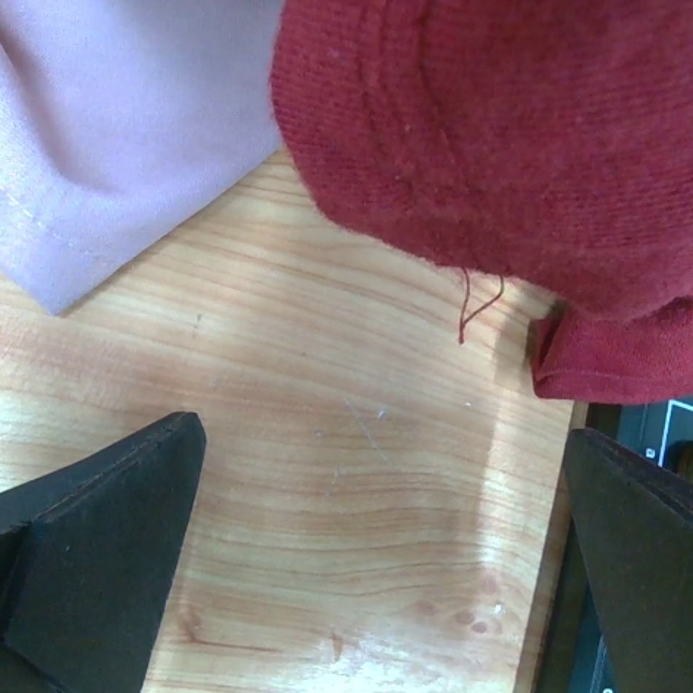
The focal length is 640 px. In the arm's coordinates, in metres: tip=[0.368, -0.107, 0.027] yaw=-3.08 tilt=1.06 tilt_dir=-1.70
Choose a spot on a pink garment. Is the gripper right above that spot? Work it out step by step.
Pink garment: pixel (63, 118)
Spot straight below the gripper: (361, 439)
Offset right in the image ≈ -0.074 m
Offset up in the image ≈ 0.067 m
Image right, in the arm's axes = (cos(yaw), sin(yaw)) = (cos(-3.08), sin(-3.08)) = (-0.998, -0.062)
Image up, in the arm's axes = (-sin(yaw), cos(yaw)) = (0.062, -0.998)
Move = offset right × image right + offset up × image up = -0.074 × (-0.998, -0.062) + 0.067 × (0.062, -0.998) = (0.078, -0.062) m
Goal = tip + move = (0.368, -0.107) + (0.078, -0.062) = (0.446, -0.169) m
Length of the move = √(0.078² + (-0.062)²) = 0.100 m
Lined up (within 0.02 m)? 0.100 ≥ 0.02, so no
